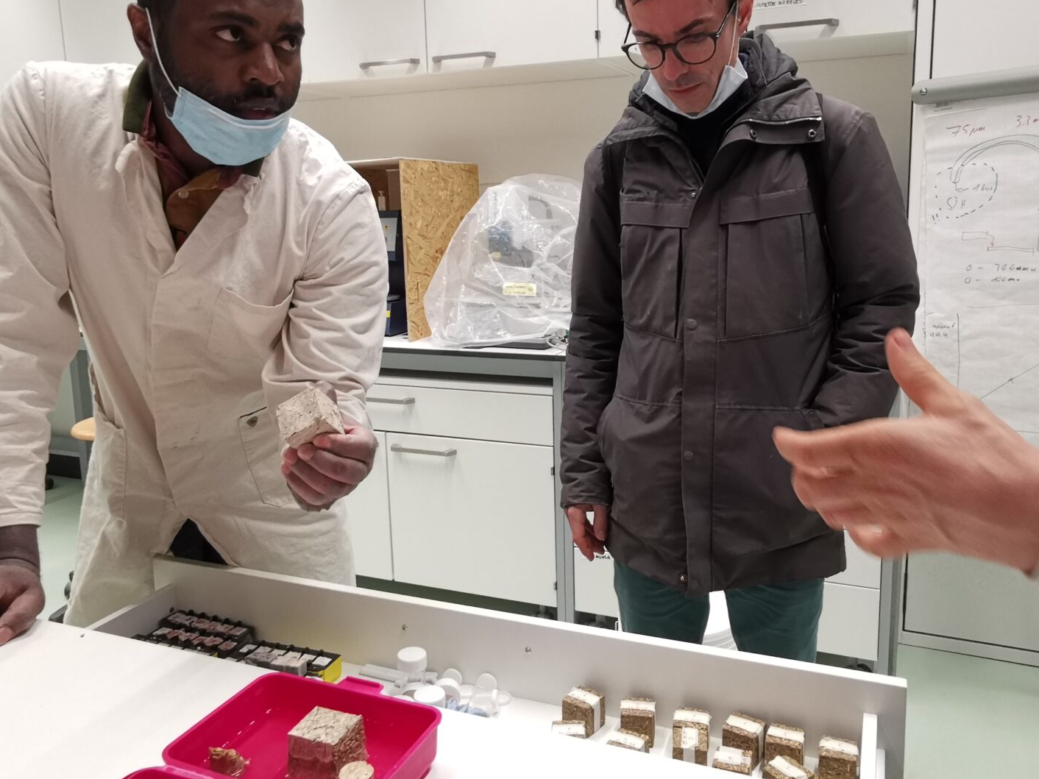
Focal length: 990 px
Query: What would a ruler say the black eyeglasses at pixel 678,48 is, lengthwise (cm)?
Result: 13.8
